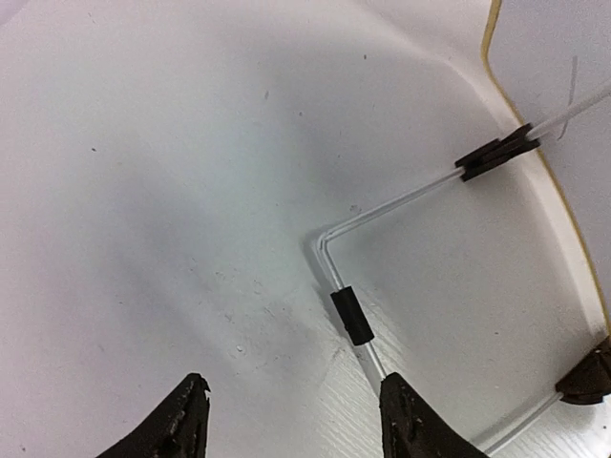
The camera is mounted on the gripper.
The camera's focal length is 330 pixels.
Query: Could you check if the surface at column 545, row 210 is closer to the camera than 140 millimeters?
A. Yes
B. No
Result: B
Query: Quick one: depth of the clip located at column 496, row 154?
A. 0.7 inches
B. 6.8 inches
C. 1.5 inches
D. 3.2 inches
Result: B
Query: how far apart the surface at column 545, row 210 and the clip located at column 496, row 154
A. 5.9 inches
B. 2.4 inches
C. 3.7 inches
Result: B
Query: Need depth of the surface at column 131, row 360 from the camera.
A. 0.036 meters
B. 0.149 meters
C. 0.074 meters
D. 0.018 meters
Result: B
